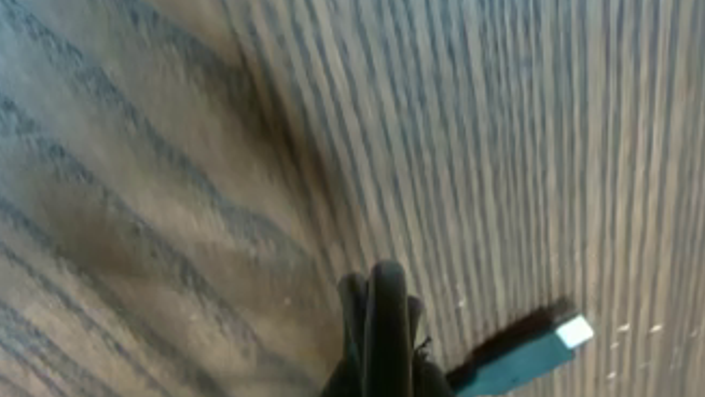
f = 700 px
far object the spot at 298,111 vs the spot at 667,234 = spot at 667,234
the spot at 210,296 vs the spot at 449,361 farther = spot at 449,361
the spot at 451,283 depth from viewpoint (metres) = 0.159
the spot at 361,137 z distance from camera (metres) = 0.129
